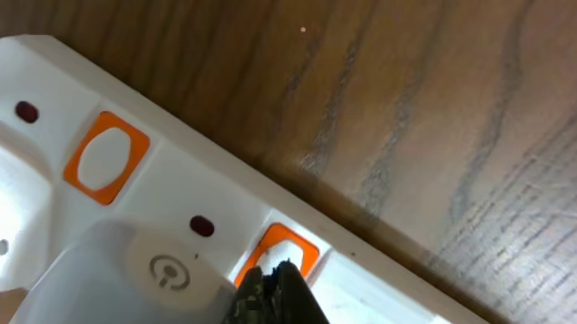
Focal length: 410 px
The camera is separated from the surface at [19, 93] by one hundred two millimetres.
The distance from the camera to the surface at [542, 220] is one hundred twenty-six millimetres.
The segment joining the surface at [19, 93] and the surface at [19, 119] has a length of seven millimetres.
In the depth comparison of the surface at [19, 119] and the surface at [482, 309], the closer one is the surface at [19, 119].
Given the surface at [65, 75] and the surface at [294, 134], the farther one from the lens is the surface at [294, 134].
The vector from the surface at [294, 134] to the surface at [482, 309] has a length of eighty-three millimetres.
